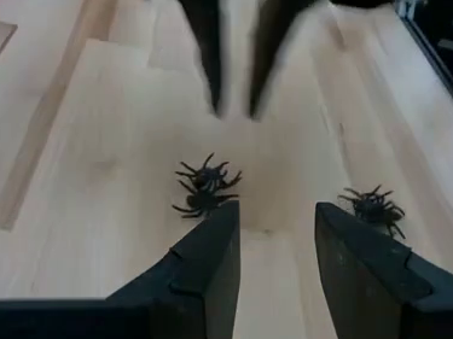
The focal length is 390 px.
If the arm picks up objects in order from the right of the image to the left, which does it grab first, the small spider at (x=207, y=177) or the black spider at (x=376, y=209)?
the black spider
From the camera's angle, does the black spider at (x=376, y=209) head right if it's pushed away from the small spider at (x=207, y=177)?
yes
